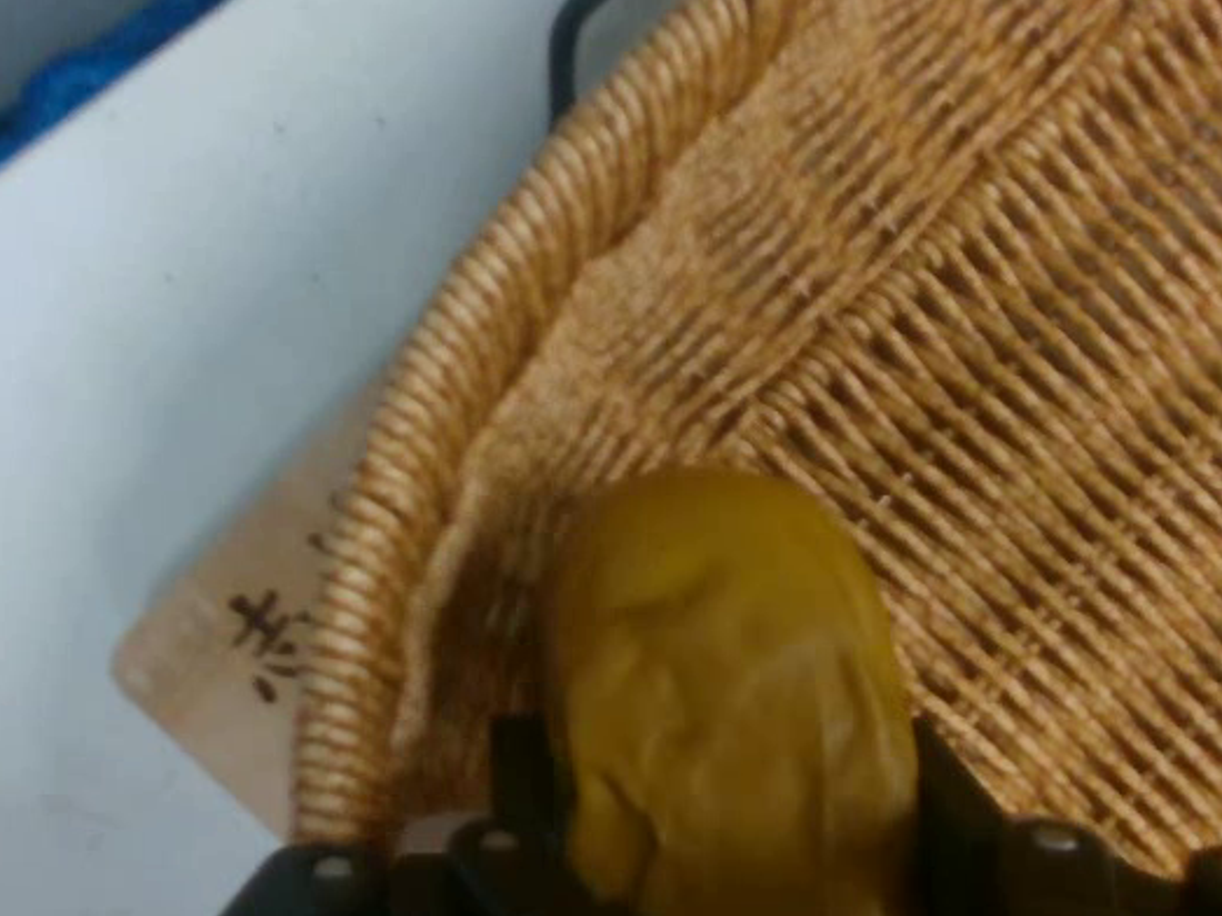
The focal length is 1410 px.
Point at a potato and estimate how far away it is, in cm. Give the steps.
Location: (739, 720)
Edge pixels: (554, 769), (911, 720)
Size in the image = √((911 − 554)² + (769 − 720)²) = 360 px
Physical size ≈ 4.1 cm
Distance = focal length × physical size / size in the image = 1410 × 4.1 / 360 = 16.1 cm
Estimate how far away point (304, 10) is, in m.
0.258
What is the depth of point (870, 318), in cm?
22.8
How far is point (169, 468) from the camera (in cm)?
25.2
